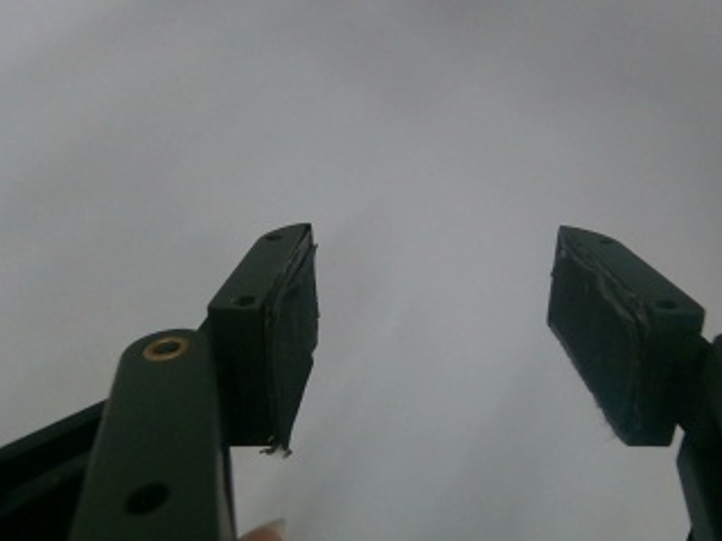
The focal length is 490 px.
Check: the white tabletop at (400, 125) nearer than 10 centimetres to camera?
No.
